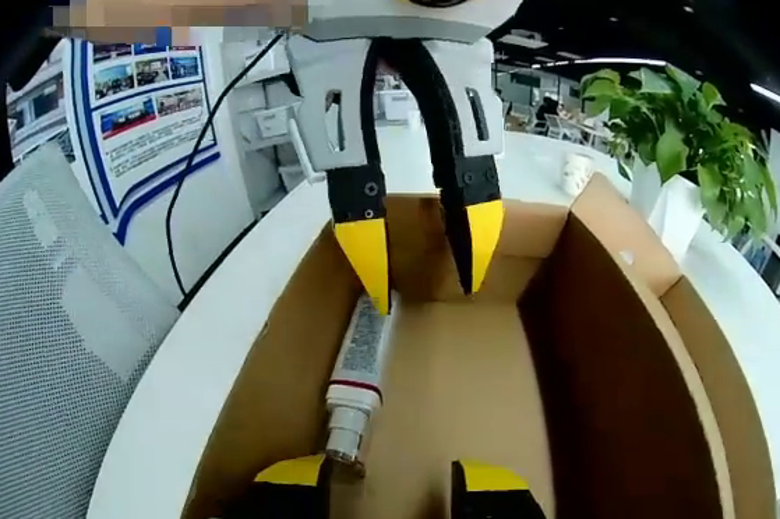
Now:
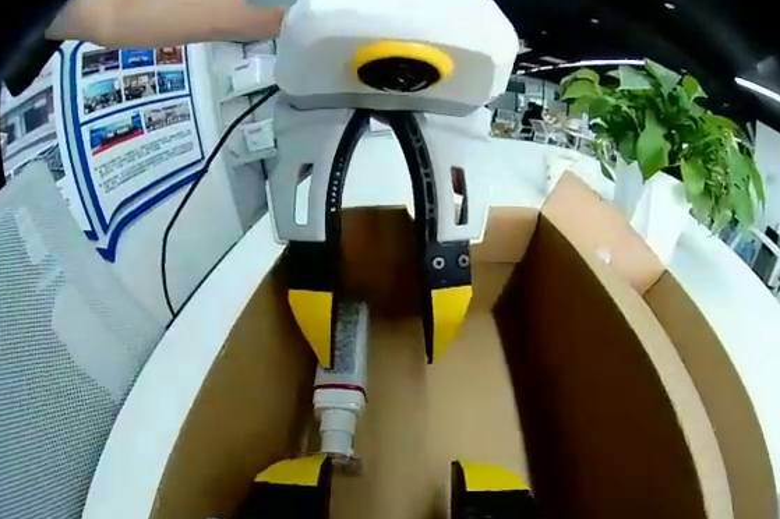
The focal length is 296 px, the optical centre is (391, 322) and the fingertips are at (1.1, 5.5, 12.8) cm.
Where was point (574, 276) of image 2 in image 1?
[601, 275]
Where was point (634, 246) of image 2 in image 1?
[654, 248]
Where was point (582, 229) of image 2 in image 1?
[609, 229]
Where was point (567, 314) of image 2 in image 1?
[594, 312]
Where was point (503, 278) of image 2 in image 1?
[529, 272]
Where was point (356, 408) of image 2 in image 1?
[368, 408]
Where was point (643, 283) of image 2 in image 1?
[661, 287]
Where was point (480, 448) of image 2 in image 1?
[495, 450]
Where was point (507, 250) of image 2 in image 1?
[534, 245]
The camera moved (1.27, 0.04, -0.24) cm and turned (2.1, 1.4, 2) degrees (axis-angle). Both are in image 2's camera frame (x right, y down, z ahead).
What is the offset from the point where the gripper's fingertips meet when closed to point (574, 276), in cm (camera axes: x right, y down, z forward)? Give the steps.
Same point in image 1: (601, 275)
Lens distortion: too large to triangulate
Depth by eye ≈ 13.3 cm
Right of the camera ≈ 9.6 cm
Down from the camera ≈ -2.4 cm
From the fingertips = (right, down, depth) − fingertips = (9.6, -2.4, 13.3) − (1.1, 5.5, 12.8) = (8.5, -7.9, 0.5) cm
Between the fingers? no
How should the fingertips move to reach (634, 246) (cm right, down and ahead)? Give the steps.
Same point in image 1: (654, 248)
Lens distortion: too large to triangulate
Depth by eye ≈ 17.8 cm
Right of the camera ≈ 20.2 cm
Down from the camera ≈ -6.4 cm
From the fingertips = (right, down, depth) − fingertips = (20.2, -6.4, 17.8) − (1.1, 5.5, 12.8) = (19.1, -11.9, 5.0) cm
Between the fingers? no
